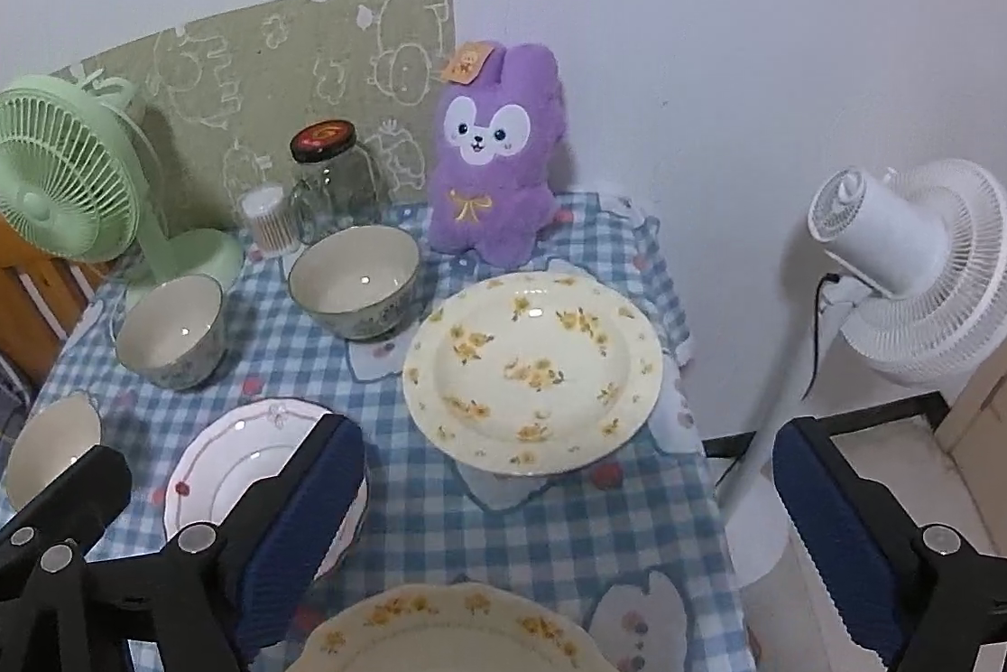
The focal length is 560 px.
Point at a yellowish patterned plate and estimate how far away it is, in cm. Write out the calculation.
Position in the image: (538, 369)
Opposite edges: (403, 373), (661, 373)
Size in pixels = 661 - 403 = 258 px
True size ≈ 20.4 cm
Distance from the camera = focal length × true size / size in pixels = 560 × 20.4 / 258 = 44.3 cm
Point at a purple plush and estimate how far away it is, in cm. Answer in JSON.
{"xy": [498, 125], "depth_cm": 51.6}
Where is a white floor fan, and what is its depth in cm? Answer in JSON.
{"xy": [934, 243], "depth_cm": 53.3}
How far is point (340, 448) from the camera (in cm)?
9.8
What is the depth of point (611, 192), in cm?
67.7
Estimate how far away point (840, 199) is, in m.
0.56
